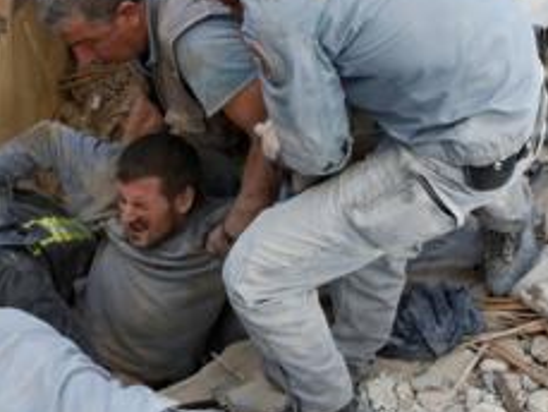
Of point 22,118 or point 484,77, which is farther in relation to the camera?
point 22,118

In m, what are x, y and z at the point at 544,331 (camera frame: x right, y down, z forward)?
(0.87, 0.41, 4.47)

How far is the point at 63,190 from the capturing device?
16.7 feet

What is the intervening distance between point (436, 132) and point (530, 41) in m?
0.34

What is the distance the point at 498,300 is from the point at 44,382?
1914 millimetres

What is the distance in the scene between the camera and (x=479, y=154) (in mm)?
3524

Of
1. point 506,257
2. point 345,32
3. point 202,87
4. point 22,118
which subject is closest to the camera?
point 345,32

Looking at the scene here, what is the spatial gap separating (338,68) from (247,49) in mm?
362

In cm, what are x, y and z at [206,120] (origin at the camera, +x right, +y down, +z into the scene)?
(-22, -28, 436)

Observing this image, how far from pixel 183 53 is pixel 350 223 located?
69cm

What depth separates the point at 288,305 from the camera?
3.79m

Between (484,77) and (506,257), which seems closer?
(484,77)

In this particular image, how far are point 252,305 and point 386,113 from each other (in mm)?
672

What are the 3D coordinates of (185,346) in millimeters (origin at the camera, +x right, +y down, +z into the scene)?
(-311, 491, 4708)

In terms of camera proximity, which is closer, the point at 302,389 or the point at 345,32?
the point at 345,32

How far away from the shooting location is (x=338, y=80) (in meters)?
3.34

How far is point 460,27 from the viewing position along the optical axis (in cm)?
333

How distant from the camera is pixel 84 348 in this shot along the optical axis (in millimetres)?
4688

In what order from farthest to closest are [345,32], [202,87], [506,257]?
[506,257]
[202,87]
[345,32]

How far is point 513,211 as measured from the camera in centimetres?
441

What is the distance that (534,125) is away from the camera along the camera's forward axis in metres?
3.71

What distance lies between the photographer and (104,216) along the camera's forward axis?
16.5 ft

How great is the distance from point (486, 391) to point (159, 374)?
3.84 feet
